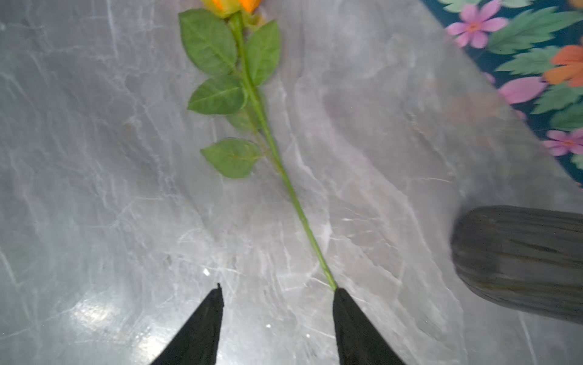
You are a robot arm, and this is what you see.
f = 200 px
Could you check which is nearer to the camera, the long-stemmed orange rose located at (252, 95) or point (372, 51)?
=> The long-stemmed orange rose located at (252, 95) is closer to the camera.
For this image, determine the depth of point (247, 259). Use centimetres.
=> Looks like 17.8 centimetres.
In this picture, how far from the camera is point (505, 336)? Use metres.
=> That's 0.263 metres.
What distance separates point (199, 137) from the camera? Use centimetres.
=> Somewhere near 17.6 centimetres.
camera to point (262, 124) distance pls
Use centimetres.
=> That's 19.1 centimetres.
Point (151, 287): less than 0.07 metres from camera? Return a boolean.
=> false
